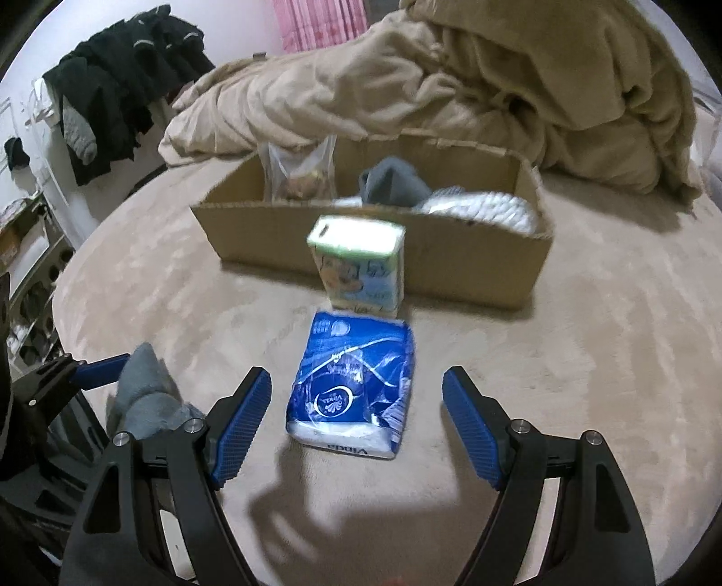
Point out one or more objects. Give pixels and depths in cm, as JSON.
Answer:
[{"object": "rumpled beige blanket", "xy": [451, 81], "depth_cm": 27.0}, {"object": "cardboard box", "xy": [474, 271], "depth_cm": 15.3}, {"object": "blue tissue pack", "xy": [354, 388], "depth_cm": 13.0}, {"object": "small green-topped carton", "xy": [359, 266], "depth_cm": 14.0}]

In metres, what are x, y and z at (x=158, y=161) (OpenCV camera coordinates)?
(-1.357, -0.919, 1.380)

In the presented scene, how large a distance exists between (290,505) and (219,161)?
0.637m

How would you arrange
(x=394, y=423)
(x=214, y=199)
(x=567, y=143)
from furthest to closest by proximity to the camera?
(x=567, y=143) → (x=214, y=199) → (x=394, y=423)

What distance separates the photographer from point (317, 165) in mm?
223

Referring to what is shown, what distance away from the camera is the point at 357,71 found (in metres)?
0.277

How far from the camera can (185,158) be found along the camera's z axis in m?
0.591

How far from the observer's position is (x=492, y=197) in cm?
14.2

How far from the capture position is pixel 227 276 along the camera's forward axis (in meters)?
0.226

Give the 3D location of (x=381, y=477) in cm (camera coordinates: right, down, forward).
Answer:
(1.3, 9.0, 11.7)

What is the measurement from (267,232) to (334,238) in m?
0.070

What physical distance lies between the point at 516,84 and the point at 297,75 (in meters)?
0.339

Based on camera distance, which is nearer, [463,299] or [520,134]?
[463,299]

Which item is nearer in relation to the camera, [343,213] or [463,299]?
[343,213]

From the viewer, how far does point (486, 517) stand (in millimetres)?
91

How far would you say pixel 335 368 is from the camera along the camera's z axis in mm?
137

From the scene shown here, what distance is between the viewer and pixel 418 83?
10.89 inches

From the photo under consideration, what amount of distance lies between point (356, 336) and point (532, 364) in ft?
0.348
